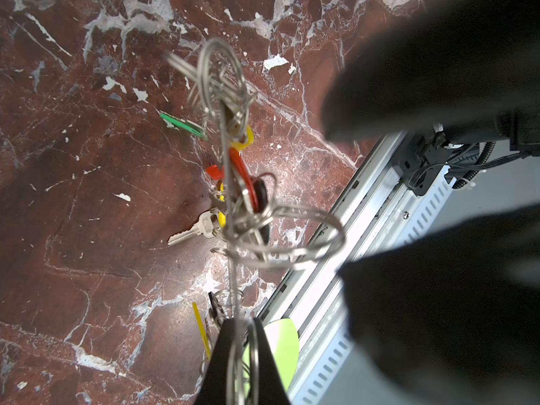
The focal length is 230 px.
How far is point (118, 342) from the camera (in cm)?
20.8
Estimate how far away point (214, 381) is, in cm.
6.4
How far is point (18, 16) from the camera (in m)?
0.165
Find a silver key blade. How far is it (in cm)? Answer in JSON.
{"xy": [184, 235], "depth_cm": 21.8}
